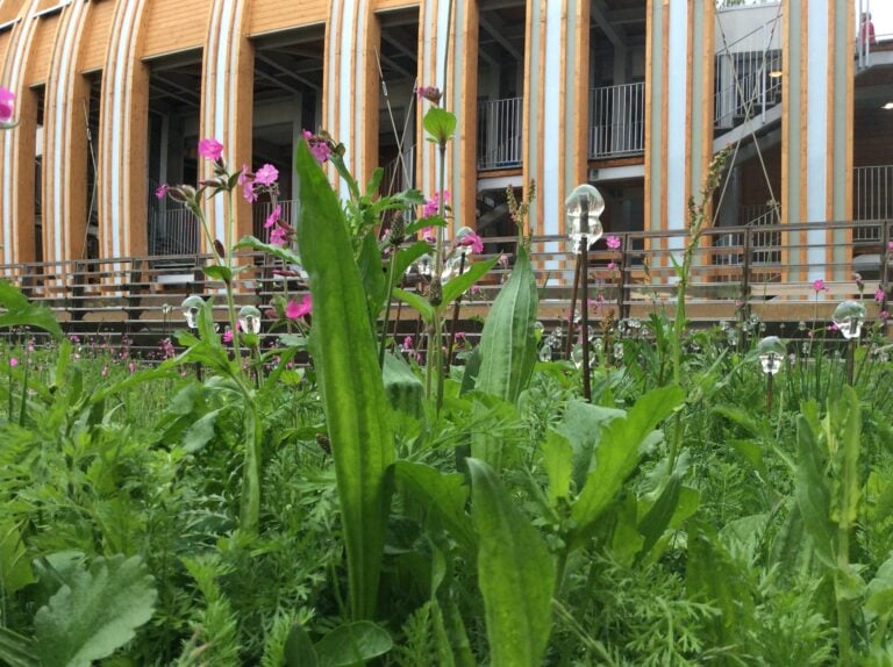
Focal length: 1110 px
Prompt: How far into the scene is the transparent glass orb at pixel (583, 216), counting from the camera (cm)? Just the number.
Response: 112.9

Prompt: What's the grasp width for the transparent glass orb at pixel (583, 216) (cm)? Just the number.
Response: 3.6

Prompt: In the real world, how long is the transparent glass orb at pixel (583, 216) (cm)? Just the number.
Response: 7.0

